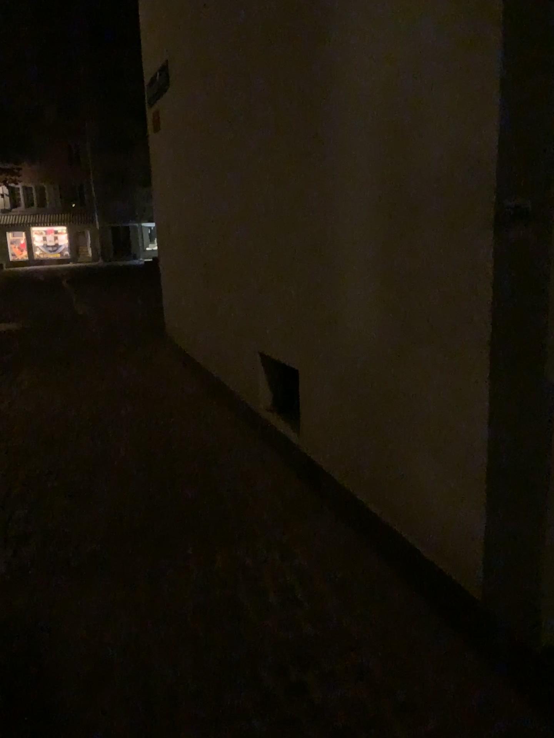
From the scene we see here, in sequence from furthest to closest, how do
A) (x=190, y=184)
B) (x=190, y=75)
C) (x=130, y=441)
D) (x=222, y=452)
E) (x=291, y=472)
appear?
1. (x=190, y=184)
2. (x=190, y=75)
3. (x=130, y=441)
4. (x=222, y=452)
5. (x=291, y=472)

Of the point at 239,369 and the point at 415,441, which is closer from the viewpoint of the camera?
the point at 415,441

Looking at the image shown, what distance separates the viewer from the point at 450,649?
2.02 metres

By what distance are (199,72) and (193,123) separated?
1.28 feet

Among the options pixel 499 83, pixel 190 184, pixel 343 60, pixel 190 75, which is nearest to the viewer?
pixel 499 83

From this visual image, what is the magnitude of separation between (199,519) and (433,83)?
2.08m

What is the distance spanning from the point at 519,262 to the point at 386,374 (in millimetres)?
801

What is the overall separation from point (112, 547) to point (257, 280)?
5.64 ft

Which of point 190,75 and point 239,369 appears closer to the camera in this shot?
point 239,369

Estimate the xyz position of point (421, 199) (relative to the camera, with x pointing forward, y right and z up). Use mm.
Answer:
(2025, 479, 534)

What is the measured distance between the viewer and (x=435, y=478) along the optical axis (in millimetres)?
2119

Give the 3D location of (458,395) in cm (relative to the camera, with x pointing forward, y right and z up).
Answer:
(195, 58, -11)

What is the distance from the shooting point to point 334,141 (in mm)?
2535

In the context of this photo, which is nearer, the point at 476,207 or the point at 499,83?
the point at 499,83

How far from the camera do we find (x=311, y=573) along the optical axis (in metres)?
2.44

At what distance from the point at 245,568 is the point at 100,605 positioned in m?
0.57

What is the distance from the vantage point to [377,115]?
220cm

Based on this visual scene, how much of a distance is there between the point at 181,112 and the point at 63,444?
2.73m

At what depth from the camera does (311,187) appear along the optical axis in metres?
2.80

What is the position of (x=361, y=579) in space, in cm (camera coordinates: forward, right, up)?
(239, 33, -85)

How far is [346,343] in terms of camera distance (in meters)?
2.66

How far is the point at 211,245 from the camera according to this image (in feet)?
14.6

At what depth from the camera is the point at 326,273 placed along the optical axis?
2.77 meters
